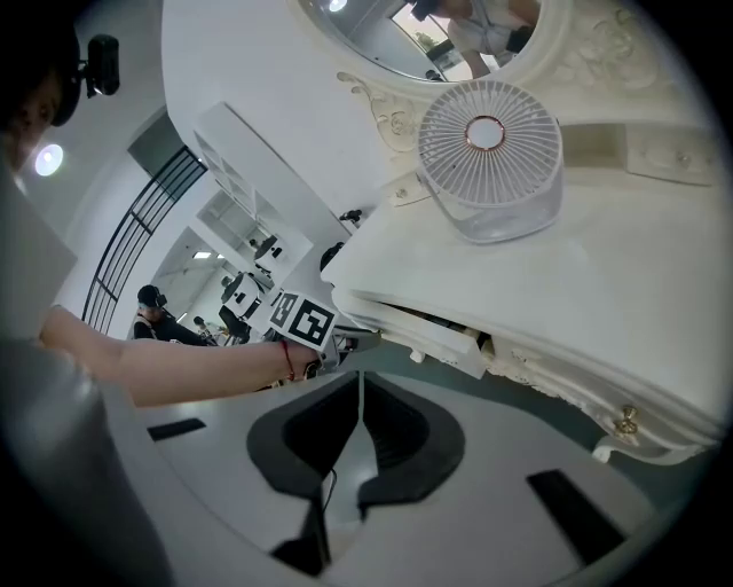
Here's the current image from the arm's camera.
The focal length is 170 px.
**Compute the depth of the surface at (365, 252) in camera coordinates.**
Approximately 439 mm

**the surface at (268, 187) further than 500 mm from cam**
Yes

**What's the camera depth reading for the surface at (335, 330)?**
Approximately 283 mm

